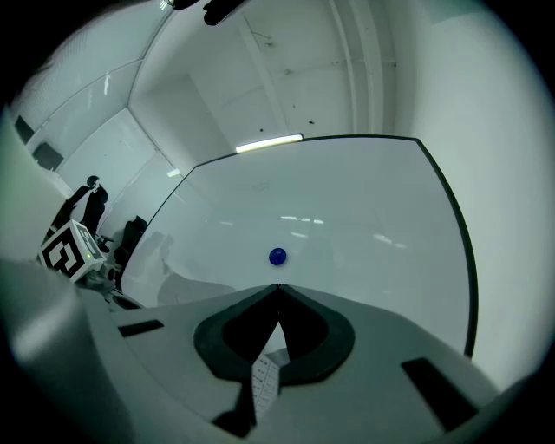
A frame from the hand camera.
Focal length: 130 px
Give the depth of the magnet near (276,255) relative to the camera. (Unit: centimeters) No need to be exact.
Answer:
~20 centimeters
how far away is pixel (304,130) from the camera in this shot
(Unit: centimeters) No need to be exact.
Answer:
~202 centimeters
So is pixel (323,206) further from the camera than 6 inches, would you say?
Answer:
yes
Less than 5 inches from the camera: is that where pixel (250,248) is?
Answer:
no
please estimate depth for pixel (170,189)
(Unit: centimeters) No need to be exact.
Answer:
~218 centimeters
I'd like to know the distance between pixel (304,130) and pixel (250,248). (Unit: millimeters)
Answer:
~2474 millimeters
